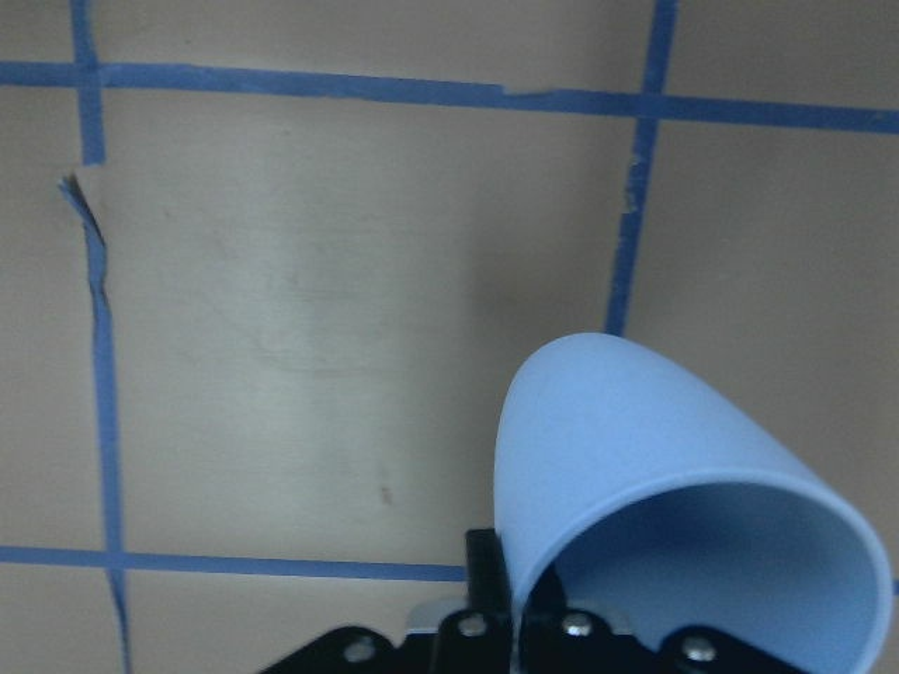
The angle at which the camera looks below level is 74 deg.
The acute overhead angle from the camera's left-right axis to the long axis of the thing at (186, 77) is 3 deg.
